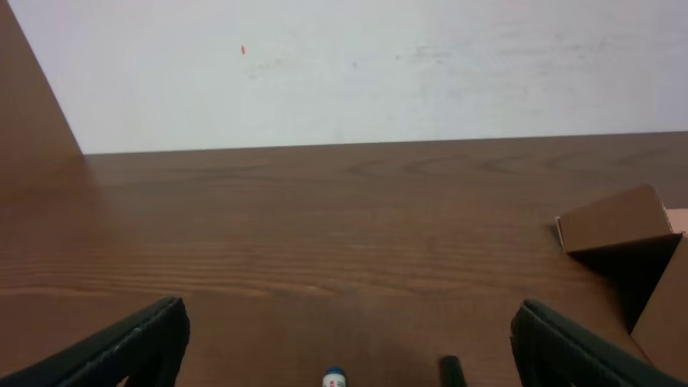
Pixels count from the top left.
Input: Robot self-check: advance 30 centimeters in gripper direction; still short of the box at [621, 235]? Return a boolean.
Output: false
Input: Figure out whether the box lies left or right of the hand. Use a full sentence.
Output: With the gripper as reference, the box sits to the right.
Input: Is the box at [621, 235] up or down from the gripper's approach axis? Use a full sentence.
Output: In gripper coordinates, pointing straight at the box at [621, 235] requires the gripper to move down.
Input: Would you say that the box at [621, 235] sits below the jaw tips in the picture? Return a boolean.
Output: False.
